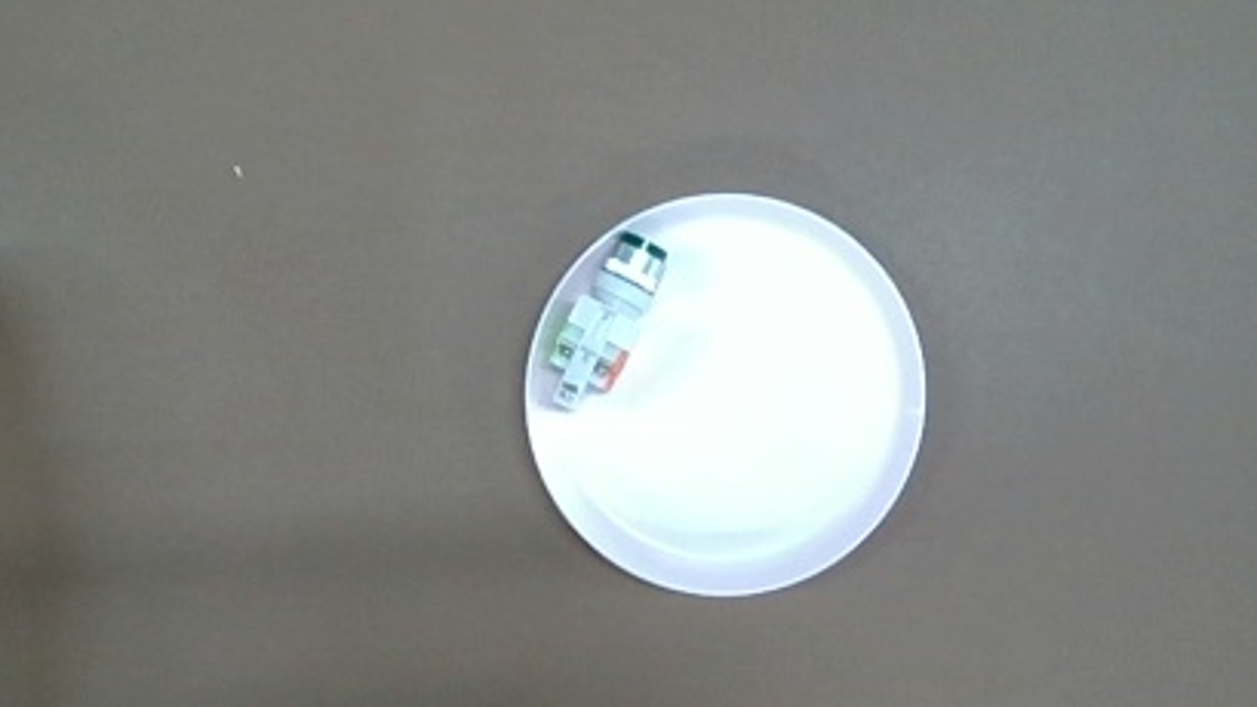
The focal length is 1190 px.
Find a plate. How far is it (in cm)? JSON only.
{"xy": [751, 444], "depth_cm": 56.6}
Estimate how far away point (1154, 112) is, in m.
0.55
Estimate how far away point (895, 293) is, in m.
0.54
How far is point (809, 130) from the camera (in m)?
0.55
